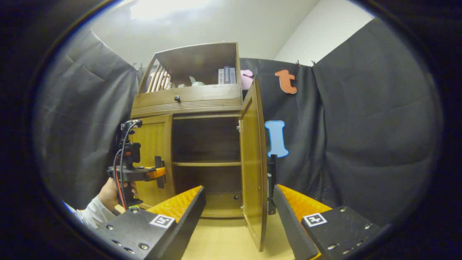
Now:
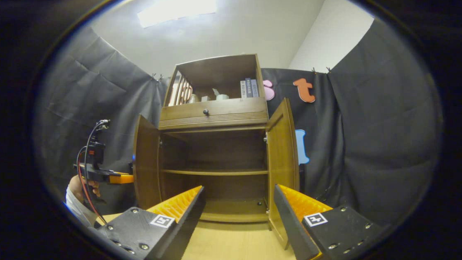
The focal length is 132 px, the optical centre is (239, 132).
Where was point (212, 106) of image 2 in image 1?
[185, 92]
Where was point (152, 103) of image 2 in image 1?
[130, 92]
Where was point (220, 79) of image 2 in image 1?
[199, 67]
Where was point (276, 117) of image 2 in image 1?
[246, 102]
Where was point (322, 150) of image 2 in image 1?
[302, 143]
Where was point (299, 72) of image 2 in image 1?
[282, 64]
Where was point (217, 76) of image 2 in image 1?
[196, 64]
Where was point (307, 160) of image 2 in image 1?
[286, 152]
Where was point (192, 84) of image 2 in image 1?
[170, 73]
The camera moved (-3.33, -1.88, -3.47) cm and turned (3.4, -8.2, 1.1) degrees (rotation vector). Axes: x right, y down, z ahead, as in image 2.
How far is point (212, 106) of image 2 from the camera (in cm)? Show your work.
In image 1: (185, 92)
Lens distortion: too large to triangulate
Estimated depth ≈ 49.9 cm
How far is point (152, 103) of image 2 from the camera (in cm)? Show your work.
In image 1: (130, 92)
Lens distortion: too large to triangulate
Estimated depth ≈ 94.6 cm
